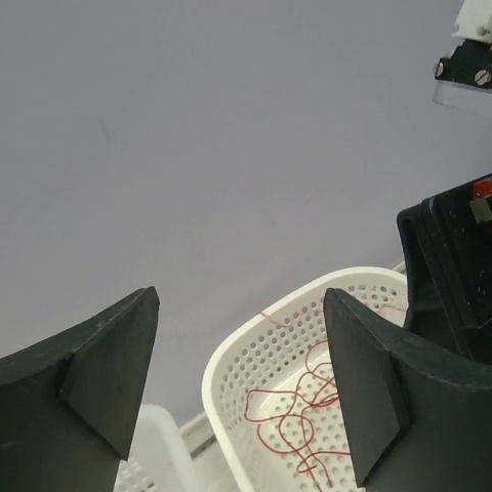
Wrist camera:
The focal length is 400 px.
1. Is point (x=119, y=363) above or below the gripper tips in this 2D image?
below
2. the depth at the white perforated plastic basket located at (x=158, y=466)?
roughly 0.357 meters
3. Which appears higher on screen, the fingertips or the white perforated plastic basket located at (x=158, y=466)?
the fingertips
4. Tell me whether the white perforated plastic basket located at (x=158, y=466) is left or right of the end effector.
left
